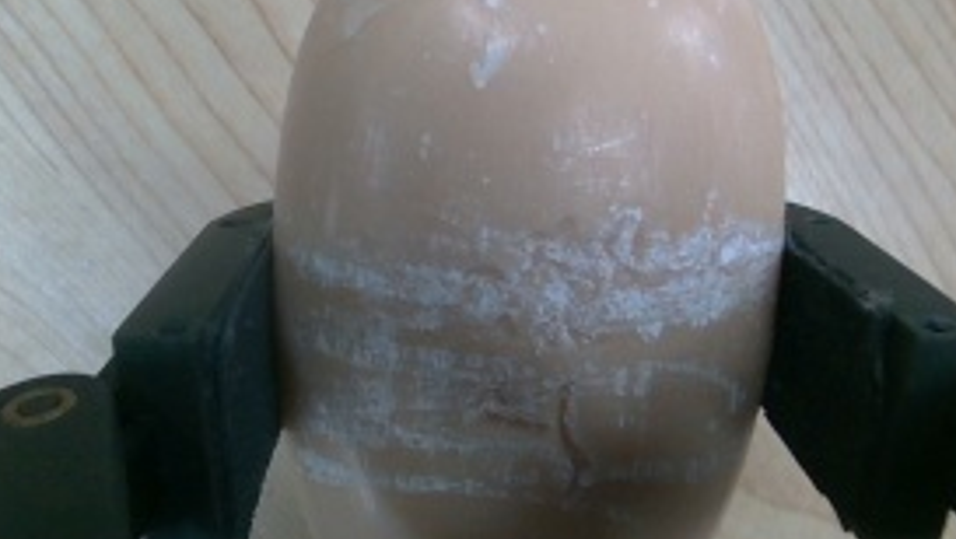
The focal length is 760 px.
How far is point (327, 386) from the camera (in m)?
0.075
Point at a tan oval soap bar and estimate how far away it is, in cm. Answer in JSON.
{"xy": [530, 197], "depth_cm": 6.3}
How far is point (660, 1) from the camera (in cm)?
6.1
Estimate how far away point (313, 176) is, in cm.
7.0
